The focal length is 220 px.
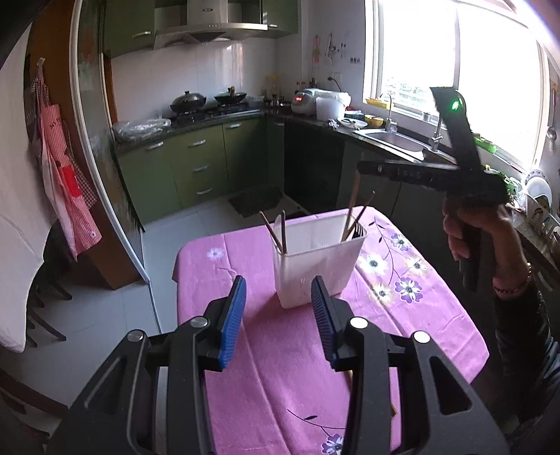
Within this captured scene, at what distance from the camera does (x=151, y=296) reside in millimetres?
1176

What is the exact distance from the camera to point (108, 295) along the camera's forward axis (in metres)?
1.131

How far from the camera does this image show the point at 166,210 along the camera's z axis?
66.76 inches

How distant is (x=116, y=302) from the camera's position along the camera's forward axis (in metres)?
1.102

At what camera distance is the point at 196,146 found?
1.517m

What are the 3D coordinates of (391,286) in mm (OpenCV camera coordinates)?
(249, 124, 414)

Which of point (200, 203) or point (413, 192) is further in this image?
point (200, 203)

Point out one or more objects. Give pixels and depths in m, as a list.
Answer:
- pink tablecloth (266, 367): 0.299 m
- sink (396, 138): 1.185 m
- white utensil holder (317, 260): 0.306 m

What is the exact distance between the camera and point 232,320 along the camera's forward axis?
0.088m

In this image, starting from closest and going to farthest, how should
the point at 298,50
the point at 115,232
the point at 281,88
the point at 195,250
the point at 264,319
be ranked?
the point at 264,319 < the point at 195,250 < the point at 115,232 < the point at 298,50 < the point at 281,88

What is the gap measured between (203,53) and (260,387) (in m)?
2.374

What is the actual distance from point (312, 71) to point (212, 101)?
3.334 ft

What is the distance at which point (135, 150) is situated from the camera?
125.3 centimetres

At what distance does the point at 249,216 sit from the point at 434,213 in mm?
1409

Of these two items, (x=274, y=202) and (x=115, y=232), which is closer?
(x=115, y=232)

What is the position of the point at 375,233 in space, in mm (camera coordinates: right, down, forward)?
(267, 11, 549)

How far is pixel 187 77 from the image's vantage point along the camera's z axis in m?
1.525

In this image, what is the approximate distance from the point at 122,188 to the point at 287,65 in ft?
6.390
